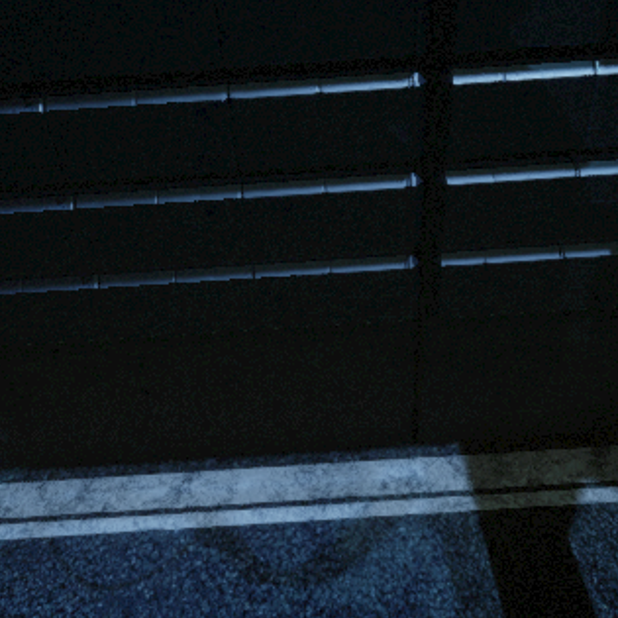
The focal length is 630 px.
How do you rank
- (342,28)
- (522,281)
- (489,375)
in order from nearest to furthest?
(342,28)
(522,281)
(489,375)

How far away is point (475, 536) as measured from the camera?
744 cm

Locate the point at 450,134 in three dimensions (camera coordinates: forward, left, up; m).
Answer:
(5.12, -1.20, 1.49)

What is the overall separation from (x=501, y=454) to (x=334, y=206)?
13.9 ft

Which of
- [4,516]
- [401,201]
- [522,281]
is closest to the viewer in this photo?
[401,201]

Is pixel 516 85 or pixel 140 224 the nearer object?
pixel 516 85

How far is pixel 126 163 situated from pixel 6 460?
4.80 metres

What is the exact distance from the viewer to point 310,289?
6244 mm

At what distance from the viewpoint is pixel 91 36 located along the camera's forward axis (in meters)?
4.48

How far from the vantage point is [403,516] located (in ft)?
25.1

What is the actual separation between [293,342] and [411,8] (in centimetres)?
380

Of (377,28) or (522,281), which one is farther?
(522,281)

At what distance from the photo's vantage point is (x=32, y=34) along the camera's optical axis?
4.47 m

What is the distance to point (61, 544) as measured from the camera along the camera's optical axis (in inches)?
303

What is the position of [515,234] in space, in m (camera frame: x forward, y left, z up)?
(5.85, -1.94, 0.73)

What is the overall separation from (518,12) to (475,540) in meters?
5.54

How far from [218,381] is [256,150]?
3.13 m

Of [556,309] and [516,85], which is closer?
[516,85]

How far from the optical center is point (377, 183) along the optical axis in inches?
216

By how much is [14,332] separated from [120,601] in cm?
300

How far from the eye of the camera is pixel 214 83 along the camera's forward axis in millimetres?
4900

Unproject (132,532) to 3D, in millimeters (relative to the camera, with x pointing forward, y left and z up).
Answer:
(7745, 1995, -2429)

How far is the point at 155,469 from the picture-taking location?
27.3 feet
